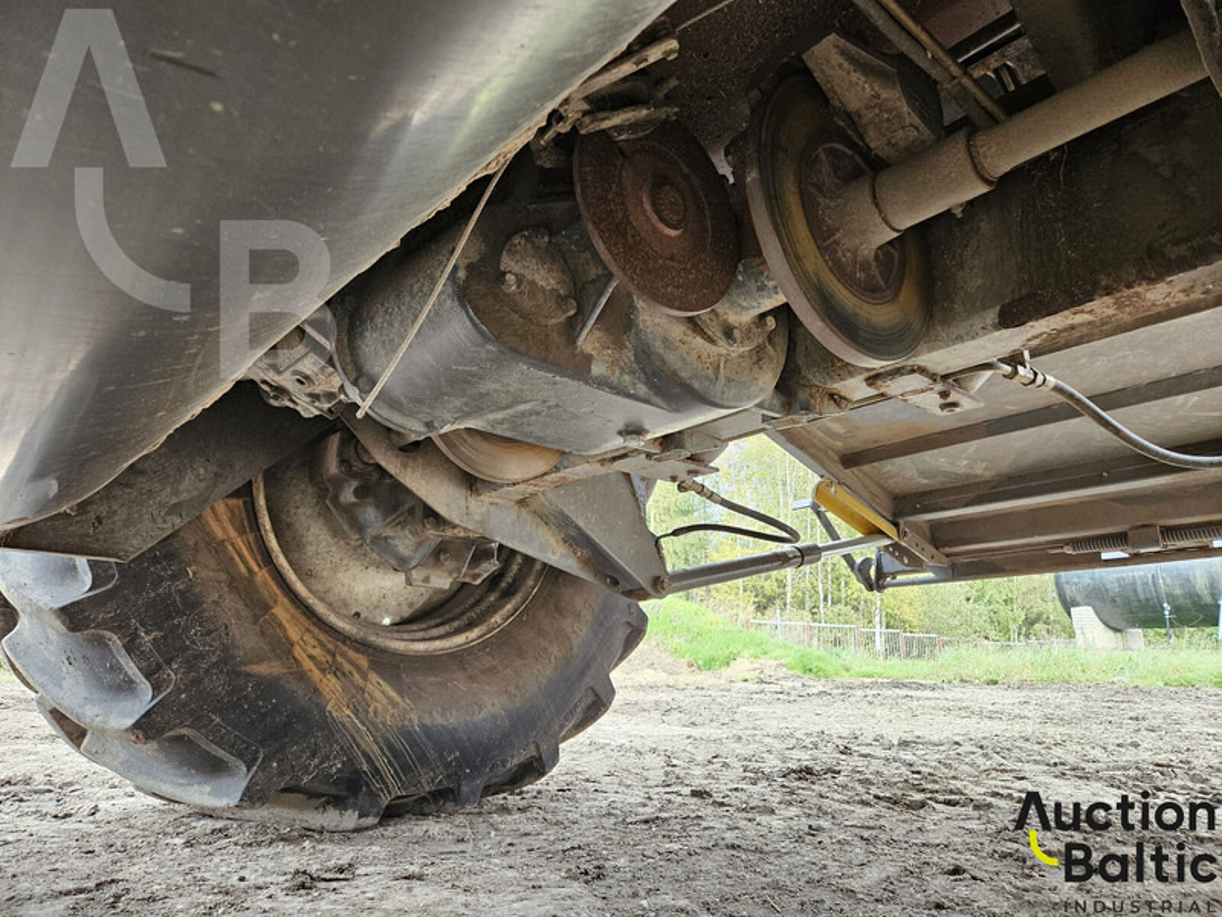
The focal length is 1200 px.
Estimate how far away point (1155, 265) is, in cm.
169.9
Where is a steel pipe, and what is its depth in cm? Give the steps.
Location: (1013, 141)
Edge pixels: (845, 223), (1196, 52)
Span in pixels = √((1196 - 845)² + (223 - 52)²) = 390 px
True span ≈ 54.6 cm
Depth = focal length · true span / span in pixels = 1200 · 54.6 / 390 = 168.0 cm
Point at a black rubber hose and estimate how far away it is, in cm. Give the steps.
Location: (735, 509)
Edge pixels: (680, 492), (801, 537)
Span in pixels = √((801 - 680)² + (537 - 492)²) = 129 px
True span ≈ 29.6 cm
Depth = focal length · true span / span in pixels = 1200 · 29.6 / 129 = 275.3 cm
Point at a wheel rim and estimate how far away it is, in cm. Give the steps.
Location: (373, 578)
Edge pixels: (257, 520), (495, 630)
Span in pixels = √((495 - 257)² + (630 - 520)²) = 262 px
True span ≈ 54.2 cm
Depth = focal length · true span / span in pixels = 1200 · 54.2 / 262 = 248.2 cm
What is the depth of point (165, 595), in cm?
213.9
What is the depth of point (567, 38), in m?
1.180
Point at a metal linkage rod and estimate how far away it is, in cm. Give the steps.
Location: (770, 563)
Edge pixels: (671, 583), (892, 538)
Span in pixels = √((892 - 671)² + (583 - 538)²) = 226 px
True span ≈ 50.6 cm
Depth = focal length · true span / span in pixels = 1200 · 50.6 / 226 = 268.7 cm
